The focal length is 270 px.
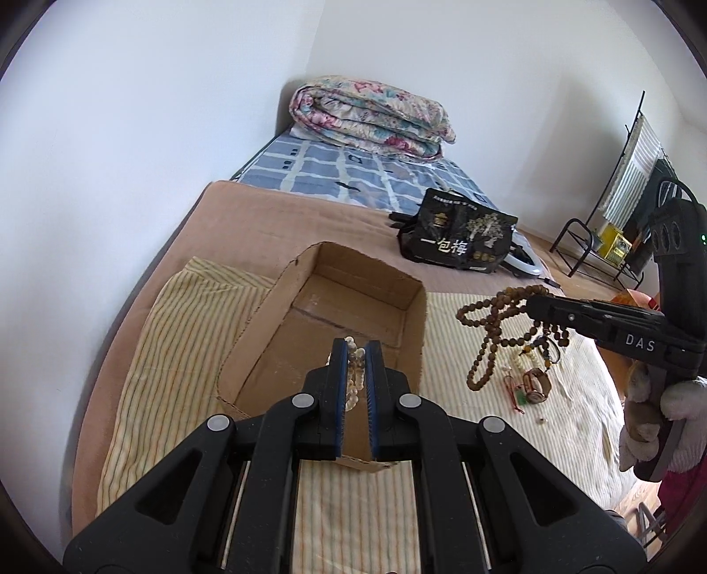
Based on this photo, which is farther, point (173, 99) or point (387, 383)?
point (173, 99)

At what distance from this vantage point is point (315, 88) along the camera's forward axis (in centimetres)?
89.3

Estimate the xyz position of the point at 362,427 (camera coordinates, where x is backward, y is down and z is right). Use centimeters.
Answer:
(-26.0, 15.9, 0.9)

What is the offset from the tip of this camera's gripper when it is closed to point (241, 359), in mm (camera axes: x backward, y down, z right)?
(-110, 44, -110)

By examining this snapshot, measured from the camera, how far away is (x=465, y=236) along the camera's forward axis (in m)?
0.515

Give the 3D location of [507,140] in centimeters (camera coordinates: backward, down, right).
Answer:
(-148.8, -95.2, 105.9)

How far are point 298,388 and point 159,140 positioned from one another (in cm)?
39.0

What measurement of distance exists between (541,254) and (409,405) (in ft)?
7.080

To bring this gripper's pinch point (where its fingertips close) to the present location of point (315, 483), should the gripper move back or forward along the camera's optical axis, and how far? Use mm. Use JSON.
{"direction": "forward", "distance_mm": 75}

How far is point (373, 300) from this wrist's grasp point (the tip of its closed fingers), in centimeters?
28.0

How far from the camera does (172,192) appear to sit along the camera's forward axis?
1.225ft

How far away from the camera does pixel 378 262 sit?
0.382 m

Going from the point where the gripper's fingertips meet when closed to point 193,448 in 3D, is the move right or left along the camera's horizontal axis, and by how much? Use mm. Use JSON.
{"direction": "left", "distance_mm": 43}

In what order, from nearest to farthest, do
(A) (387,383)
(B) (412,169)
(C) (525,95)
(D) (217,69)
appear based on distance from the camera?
(A) (387,383) → (D) (217,69) → (B) (412,169) → (C) (525,95)

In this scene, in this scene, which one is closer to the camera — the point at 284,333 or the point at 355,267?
the point at 284,333

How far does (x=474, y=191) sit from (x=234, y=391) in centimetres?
128.4

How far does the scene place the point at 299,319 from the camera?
342 mm

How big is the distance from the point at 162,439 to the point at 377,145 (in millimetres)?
1224

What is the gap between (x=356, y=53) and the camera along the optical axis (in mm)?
1152

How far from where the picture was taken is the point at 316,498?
0.195m

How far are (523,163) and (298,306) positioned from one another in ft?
6.591

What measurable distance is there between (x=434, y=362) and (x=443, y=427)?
0.311 meters

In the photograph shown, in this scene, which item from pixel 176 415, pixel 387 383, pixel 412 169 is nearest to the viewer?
pixel 387 383

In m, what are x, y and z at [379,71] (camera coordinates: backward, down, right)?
(-1.233, -1.189, 0.143)

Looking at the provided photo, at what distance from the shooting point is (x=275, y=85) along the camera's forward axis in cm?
76.9

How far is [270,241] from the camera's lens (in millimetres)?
457

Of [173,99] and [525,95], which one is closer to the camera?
[173,99]
